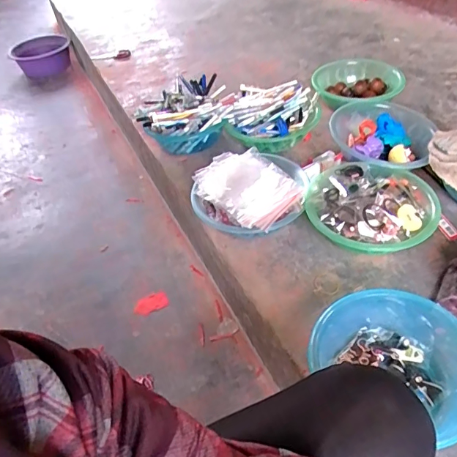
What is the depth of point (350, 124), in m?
0.911
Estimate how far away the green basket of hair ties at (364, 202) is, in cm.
82.3
